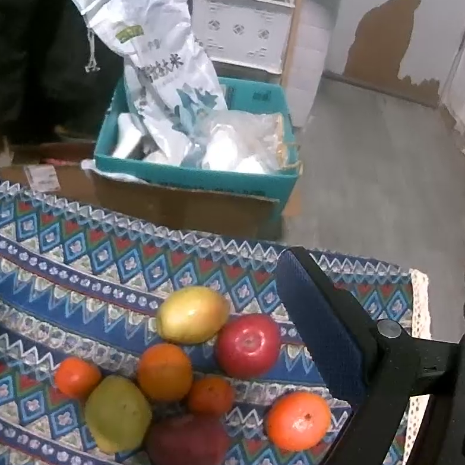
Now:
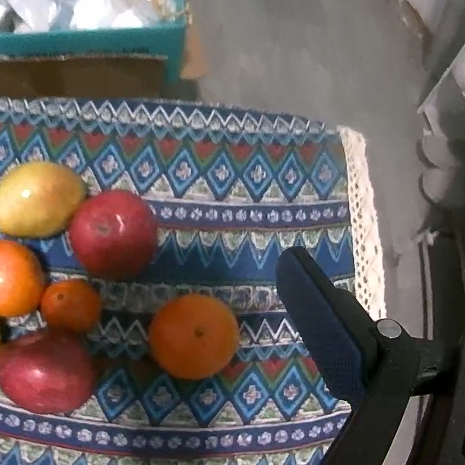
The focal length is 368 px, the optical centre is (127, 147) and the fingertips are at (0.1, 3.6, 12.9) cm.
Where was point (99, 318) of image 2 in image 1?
[229, 407]
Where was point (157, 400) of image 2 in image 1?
out of view
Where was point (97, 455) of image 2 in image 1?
out of view
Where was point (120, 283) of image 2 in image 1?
[244, 382]
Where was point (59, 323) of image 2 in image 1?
[205, 409]
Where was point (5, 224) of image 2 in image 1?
[173, 332]
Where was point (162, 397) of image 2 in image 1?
out of view
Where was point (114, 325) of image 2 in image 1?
[236, 413]
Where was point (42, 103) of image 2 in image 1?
[194, 236]
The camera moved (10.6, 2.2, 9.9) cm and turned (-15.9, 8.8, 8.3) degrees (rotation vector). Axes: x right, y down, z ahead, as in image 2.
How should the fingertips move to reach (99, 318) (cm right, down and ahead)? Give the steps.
In image 1: (229, 407)
Lens distortion: too large to triangulate
Depth by eye ≈ 26.2 cm
Right of the camera ≈ -2.2 cm
Down from the camera ≈ 13.2 cm
From the fingertips = (right, down, depth) - fingertips = (-2.2, 13.2, 26.2) - (0.1, 3.6, 12.9) = (-2.3, 9.6, 13.3) cm
Would the fingertips close on that exact spot? no
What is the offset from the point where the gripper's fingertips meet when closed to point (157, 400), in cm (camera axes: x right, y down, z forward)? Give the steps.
In image 1: out of view, so can't triangulate
Depth by eye ≈ 24.1 cm
Right of the camera ≈ 2.4 cm
Down from the camera ≈ 20.1 cm
From the fingertips = (right, down, depth) - fingertips = (2.4, 20.1, 24.1) - (0.1, 3.6, 12.9) = (2.3, 16.5, 11.2) cm
Would the fingertips close on that exact spot? no
